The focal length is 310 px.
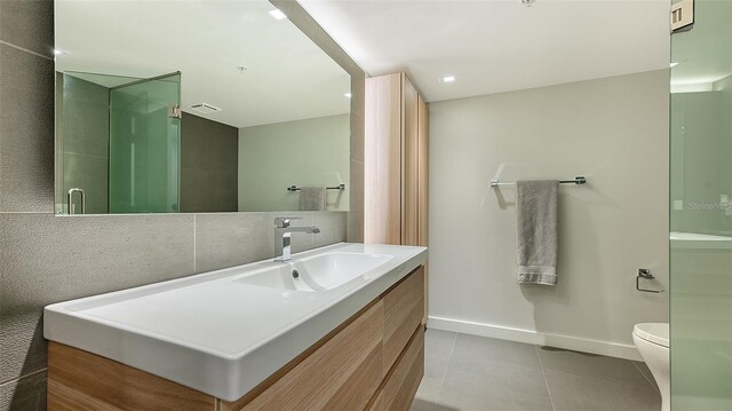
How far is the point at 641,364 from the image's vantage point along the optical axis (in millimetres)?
2133

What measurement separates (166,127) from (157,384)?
0.71 m

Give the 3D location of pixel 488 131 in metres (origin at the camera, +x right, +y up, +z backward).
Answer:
(1.06, 0.64, -2.62)

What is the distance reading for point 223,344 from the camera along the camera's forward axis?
17.5 inches

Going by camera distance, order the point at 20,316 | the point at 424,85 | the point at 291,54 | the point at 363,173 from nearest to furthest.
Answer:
the point at 20,316
the point at 291,54
the point at 363,173
the point at 424,85

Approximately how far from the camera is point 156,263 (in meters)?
0.82

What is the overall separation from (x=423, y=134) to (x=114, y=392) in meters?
2.52

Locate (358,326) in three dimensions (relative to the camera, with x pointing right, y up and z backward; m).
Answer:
(-0.02, -0.30, -0.76)

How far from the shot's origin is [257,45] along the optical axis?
1216mm

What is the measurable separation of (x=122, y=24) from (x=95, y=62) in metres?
0.13

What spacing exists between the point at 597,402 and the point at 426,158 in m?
1.99

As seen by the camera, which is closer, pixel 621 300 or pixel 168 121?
pixel 168 121

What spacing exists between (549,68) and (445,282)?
1861mm

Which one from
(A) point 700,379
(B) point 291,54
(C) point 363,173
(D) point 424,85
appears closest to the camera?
(A) point 700,379

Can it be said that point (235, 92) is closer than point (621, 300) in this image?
Yes

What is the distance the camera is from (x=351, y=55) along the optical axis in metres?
1.96

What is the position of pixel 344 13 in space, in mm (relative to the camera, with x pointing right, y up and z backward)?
(-108, 978, -1554)

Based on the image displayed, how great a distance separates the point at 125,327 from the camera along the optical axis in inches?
19.7

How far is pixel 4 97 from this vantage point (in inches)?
22.9

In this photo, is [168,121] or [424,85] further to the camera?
[424,85]

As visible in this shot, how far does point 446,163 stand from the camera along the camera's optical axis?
2770mm

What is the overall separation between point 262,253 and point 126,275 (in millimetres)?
489

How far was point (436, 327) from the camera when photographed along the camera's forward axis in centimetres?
277
